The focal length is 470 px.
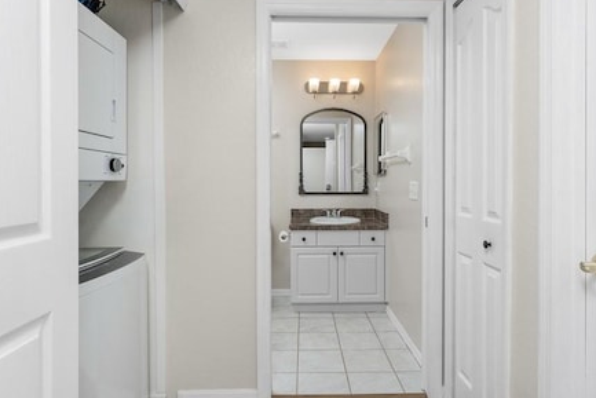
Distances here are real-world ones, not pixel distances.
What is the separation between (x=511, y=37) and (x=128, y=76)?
186cm

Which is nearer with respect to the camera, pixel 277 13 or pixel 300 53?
pixel 277 13

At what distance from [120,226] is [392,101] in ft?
7.94

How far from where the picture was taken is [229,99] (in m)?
2.51

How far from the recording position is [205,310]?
101 inches

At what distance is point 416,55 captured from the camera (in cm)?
308

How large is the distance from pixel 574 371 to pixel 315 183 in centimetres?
365

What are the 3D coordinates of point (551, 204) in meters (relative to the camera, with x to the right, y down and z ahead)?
(0.78, 0.02, 1.40)

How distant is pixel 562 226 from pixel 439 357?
1370 millimetres

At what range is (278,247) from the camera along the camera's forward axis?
492 cm

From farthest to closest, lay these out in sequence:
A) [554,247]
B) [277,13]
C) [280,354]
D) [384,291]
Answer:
[384,291] > [280,354] > [277,13] > [554,247]

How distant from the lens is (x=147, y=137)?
2521 mm

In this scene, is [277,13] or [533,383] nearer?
[533,383]

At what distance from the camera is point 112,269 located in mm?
2021

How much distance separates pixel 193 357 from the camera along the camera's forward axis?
101 inches

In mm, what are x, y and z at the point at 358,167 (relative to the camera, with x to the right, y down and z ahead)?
(633, -330, 4853)

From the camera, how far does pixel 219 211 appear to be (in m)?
2.54

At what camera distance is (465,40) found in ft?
7.13

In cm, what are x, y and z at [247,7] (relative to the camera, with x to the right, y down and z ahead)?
(-26, -100, 249)

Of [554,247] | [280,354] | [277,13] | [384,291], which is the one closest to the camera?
[554,247]

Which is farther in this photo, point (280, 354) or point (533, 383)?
point (280, 354)

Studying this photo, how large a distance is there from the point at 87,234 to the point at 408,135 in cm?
212

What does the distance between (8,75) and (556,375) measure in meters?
1.61
